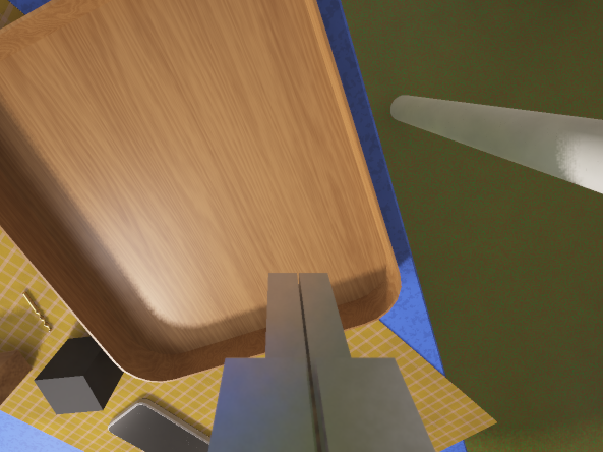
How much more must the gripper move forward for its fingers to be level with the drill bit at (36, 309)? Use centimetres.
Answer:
13.8cm
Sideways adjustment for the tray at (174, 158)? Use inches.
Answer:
left: 3.6in
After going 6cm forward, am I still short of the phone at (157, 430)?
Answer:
yes
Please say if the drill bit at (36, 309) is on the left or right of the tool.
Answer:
left
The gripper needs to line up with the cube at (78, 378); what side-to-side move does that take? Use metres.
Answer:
left: 0.191m
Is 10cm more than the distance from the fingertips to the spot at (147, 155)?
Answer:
no
